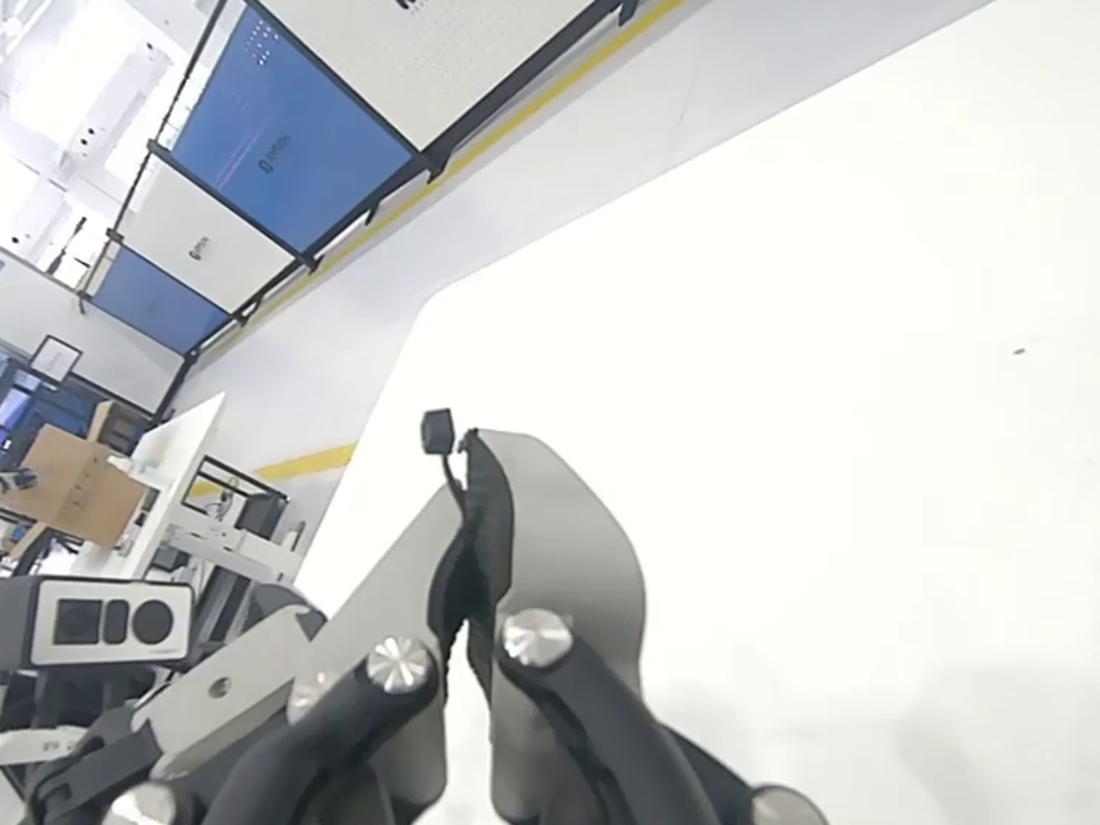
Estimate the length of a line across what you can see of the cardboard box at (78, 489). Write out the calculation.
Actual size ≈ 21.9 cm
Endpoints: (60, 532), (97, 445)
Apparent size = sqrt((97 - 60)^2 + (532 - 445)^2) = 95 px
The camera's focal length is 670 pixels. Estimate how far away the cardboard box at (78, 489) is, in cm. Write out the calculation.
Depth = focal length * actual size / apparent size = 670 * 21.9 / 95 = 154.5 cm
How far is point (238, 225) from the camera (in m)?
3.835
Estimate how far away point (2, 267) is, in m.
4.304
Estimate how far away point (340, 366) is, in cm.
278.6
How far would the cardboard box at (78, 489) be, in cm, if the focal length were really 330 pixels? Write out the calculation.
Depth = focal length * actual size / apparent size = 330 * 21.9 / 95 = 76.1 cm
